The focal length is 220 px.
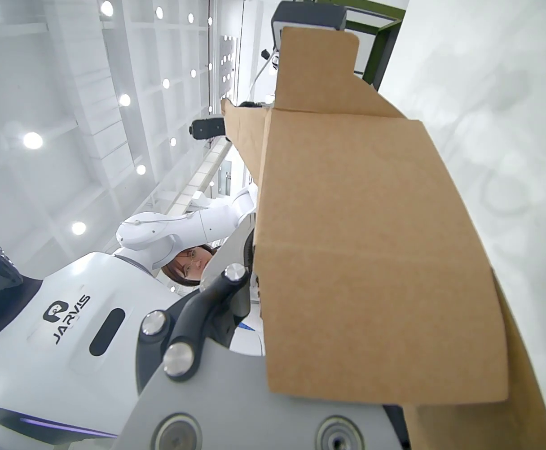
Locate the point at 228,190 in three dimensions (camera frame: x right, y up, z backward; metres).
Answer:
(-1.316, 1.027, -6.144)

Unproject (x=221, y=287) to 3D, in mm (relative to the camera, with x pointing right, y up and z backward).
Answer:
(-20, -23, -81)

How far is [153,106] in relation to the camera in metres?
4.305

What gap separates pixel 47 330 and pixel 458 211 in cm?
45.5

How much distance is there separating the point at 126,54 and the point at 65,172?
2.387m

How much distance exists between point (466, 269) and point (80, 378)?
430 millimetres

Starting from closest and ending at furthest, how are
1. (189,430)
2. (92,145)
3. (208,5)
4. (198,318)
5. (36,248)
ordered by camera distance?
(189,430) < (198,318) < (36,248) < (92,145) < (208,5)

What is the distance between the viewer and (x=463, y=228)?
6.5 cm

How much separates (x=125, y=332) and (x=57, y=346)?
0.277 ft

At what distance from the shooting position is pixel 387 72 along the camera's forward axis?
43.0 cm

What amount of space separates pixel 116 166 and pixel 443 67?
16.427 ft

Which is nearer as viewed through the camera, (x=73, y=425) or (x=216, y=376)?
(x=216, y=376)

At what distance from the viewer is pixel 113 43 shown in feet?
11.009

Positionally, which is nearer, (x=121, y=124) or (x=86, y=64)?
(x=86, y=64)

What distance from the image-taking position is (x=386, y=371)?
0.168ft

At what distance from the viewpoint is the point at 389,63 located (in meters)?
0.422

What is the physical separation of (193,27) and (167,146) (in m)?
3.148

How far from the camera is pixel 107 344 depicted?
1.010ft

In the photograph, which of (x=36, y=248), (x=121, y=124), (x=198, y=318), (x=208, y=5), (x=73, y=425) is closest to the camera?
(x=198, y=318)

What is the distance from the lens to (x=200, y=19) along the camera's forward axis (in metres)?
4.938

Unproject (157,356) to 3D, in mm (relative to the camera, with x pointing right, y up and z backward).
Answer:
(-35, -39, -64)

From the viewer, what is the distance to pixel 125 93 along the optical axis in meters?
3.814

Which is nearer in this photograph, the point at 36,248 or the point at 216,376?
the point at 216,376
